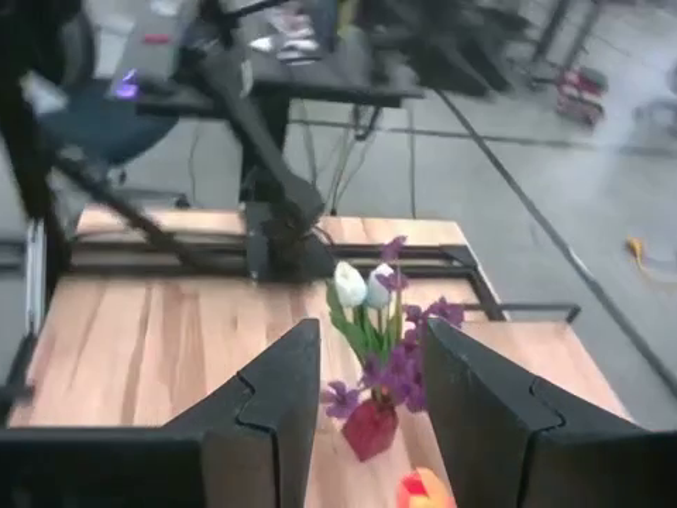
far object the surface at (371, 116) vs the surface at (529, 201): The surface at (529, 201).
the surface at (243, 83) camera distance: 0.66 meters.
closest between the surface at (580, 78) and the surface at (230, 51): The surface at (230, 51).
the surface at (371, 116) to the surface at (230, 51) straight line: 1.00 meters.
camera depth of the surface at (526, 206): 2.83 meters.
